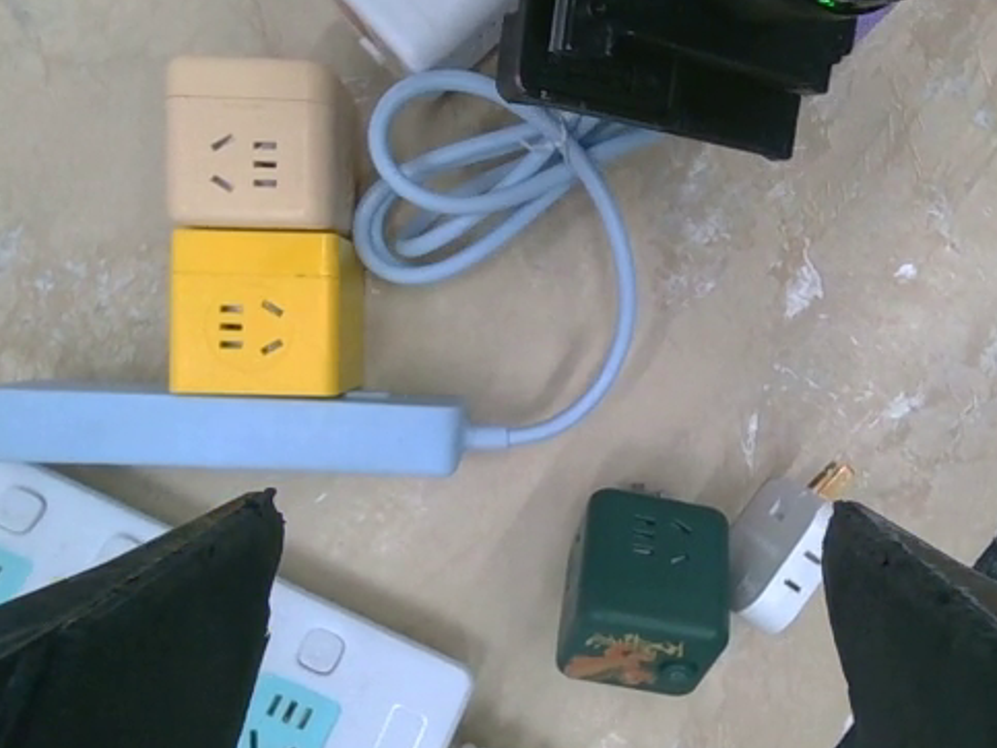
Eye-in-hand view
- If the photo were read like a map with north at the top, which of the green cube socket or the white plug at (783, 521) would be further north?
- the white plug
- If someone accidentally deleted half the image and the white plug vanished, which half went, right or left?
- right
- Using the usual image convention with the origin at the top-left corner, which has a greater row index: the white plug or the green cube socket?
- the green cube socket
